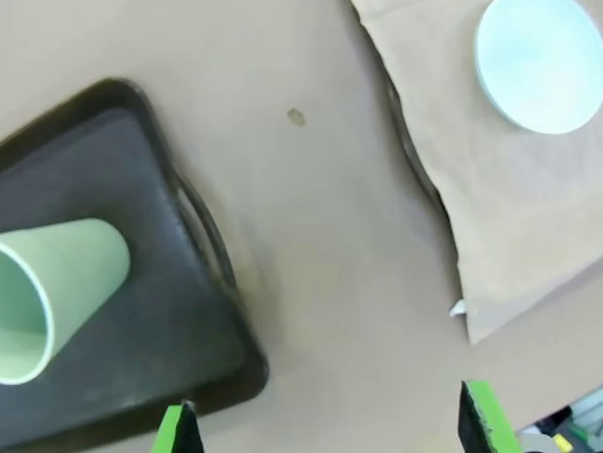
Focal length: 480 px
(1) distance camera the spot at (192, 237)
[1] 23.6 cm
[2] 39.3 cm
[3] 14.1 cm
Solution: [2] 39.3 cm
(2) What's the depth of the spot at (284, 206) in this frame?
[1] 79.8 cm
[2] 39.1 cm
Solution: [2] 39.1 cm
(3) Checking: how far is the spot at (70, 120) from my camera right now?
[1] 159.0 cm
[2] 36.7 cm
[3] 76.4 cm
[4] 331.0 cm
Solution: [2] 36.7 cm
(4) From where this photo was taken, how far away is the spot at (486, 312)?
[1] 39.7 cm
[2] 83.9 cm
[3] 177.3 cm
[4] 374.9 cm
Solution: [1] 39.7 cm
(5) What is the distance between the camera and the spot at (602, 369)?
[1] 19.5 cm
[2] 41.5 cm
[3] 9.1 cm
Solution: [2] 41.5 cm
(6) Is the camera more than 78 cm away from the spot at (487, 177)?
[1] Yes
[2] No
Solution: [2] No
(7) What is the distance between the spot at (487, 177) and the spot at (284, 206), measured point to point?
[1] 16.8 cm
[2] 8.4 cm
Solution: [1] 16.8 cm
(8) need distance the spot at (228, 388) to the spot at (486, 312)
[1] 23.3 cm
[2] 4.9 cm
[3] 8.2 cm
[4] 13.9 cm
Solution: [1] 23.3 cm
